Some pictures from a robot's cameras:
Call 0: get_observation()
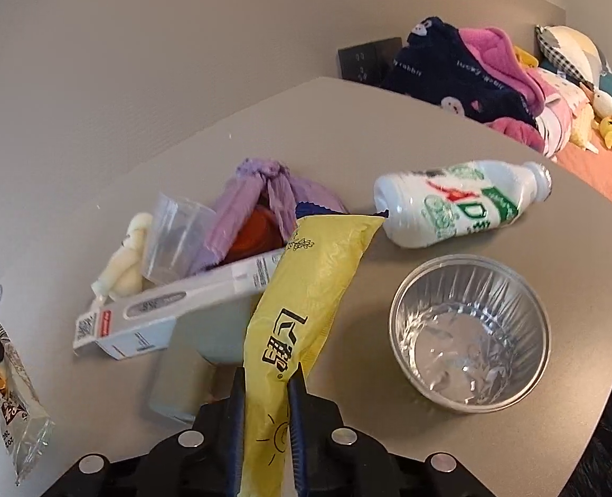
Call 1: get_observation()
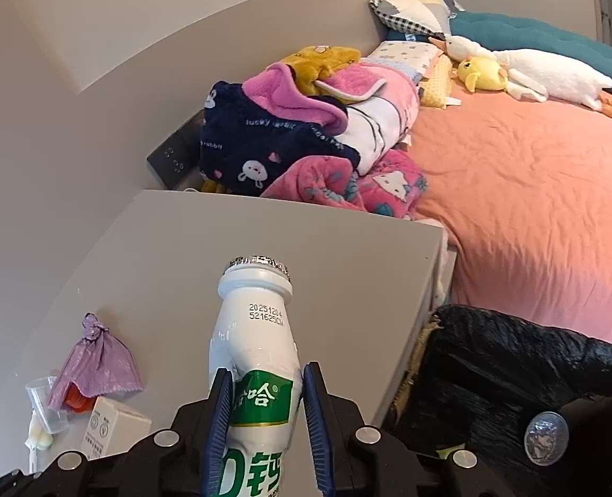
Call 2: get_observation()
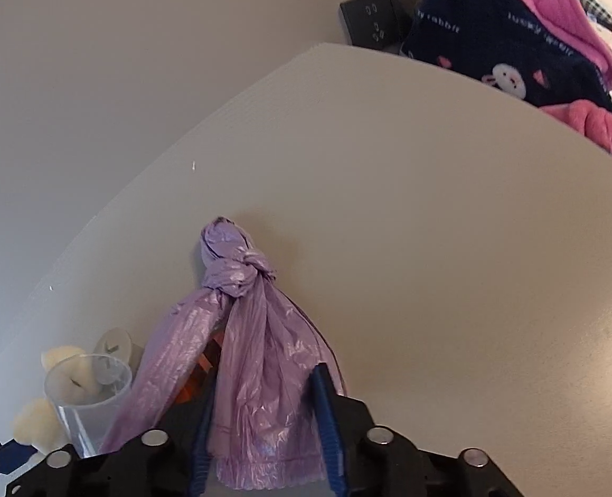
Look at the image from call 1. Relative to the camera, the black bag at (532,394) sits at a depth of 32.5 cm.
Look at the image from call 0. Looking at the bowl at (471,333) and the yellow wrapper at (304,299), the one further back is the bowl.
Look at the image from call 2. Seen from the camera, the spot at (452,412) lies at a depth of 10.8 cm.
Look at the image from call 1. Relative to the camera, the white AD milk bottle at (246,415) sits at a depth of 9.3 cm.
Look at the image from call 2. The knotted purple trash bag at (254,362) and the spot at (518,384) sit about 11.0 cm from each other.
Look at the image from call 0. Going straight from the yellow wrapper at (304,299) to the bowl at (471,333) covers 10.8 cm.
